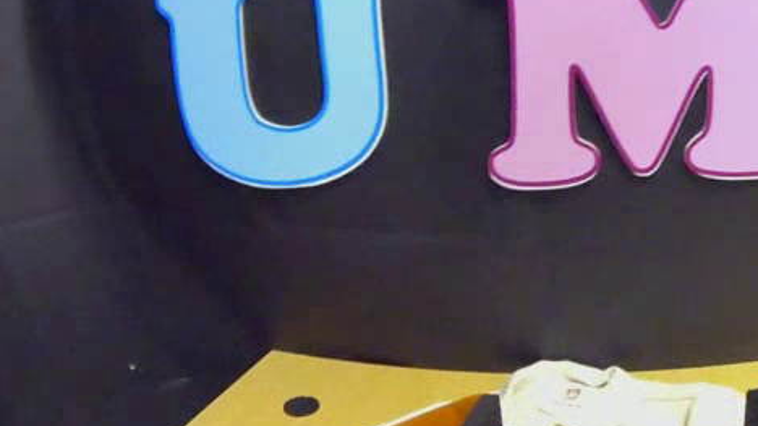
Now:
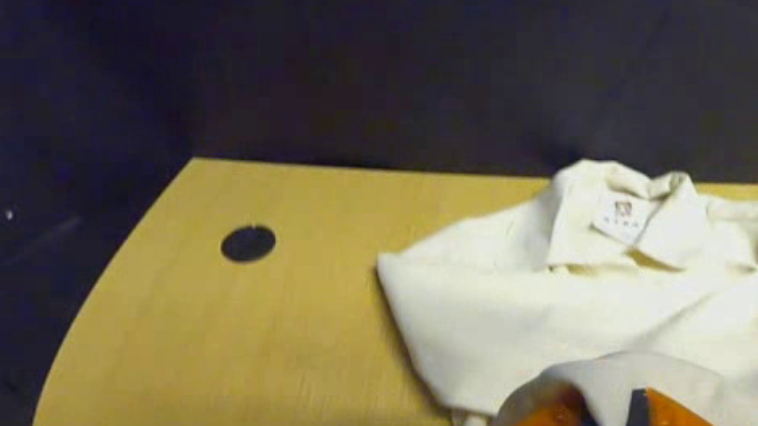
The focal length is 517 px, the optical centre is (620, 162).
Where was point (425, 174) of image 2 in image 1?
[428, 371]
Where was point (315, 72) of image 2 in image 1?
[335, 303]
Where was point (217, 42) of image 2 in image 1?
[270, 280]
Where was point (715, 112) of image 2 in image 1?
[630, 316]
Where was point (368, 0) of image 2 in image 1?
[355, 259]
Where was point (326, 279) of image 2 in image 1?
out of view
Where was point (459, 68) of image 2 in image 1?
[425, 301]
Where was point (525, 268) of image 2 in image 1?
out of view
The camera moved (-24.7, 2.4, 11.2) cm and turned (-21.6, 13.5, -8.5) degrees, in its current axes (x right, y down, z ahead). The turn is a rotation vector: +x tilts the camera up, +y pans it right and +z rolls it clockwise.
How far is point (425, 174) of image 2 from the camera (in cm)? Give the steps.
In image 1: (428, 371)
Lens distortion: too large to triangulate
Depth by eye ≈ 51.4 cm
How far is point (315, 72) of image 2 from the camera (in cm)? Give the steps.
In image 1: (335, 303)
Lens distortion: too large to triangulate
Depth by eye ≈ 39.3 cm
